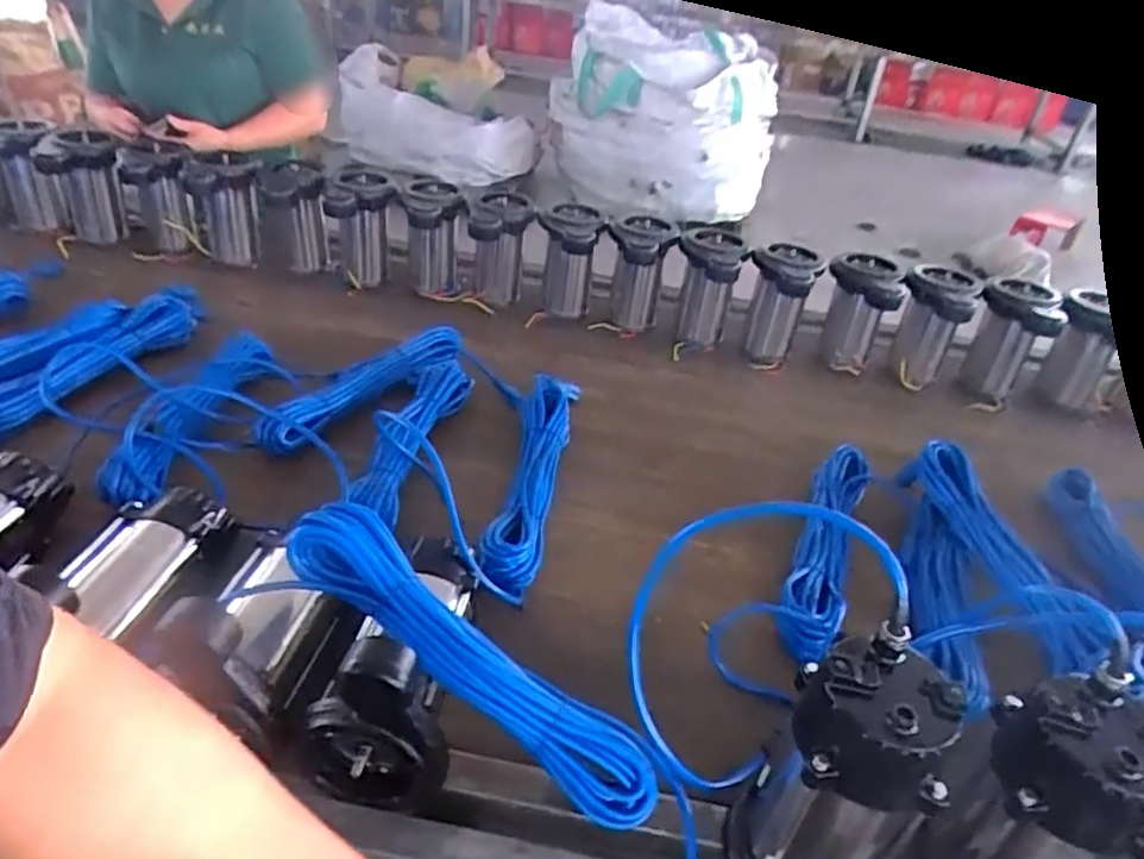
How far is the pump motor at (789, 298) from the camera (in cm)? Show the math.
Edge pixels: (804, 246), (752, 366)
Actual size ≈ 22.4 cm
Apparent size = √((804 - 752)² + (366 - 246)²) = 131 px
Focal length ≈ 750 px
Distance = focal length × actual size / apparent size = 750 × 22.4 / 131 = 128.2 cm
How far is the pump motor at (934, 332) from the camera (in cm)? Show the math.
Edge pixels: (944, 264), (913, 391)
Actual size ≈ 22.2 cm
Apparent size = √((944 - 913)² + (391 - 264)²) = 131 px
Distance = focal length × actual size / apparent size = 750 × 22.2 / 131 = 127.1 cm
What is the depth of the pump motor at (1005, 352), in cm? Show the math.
Edge pixels: (1032, 281), (993, 409)
Actual size ≈ 22.2 cm
Apparent size = √((1032 - 993)² + (409 - 281)²) = 134 px
Distance = focal length × actual size / apparent size = 750 × 22.2 / 134 = 124.3 cm
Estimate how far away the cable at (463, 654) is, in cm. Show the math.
Edge pixels: (301, 517), (654, 809)
Actual size ≈ 38.3 cm
Apparent size = √((654 - 301)² + (809 - 517)²) = 458 px
Distance = focal length × actual size / apparent size = 750 × 38.3 / 458 = 62.7 cm
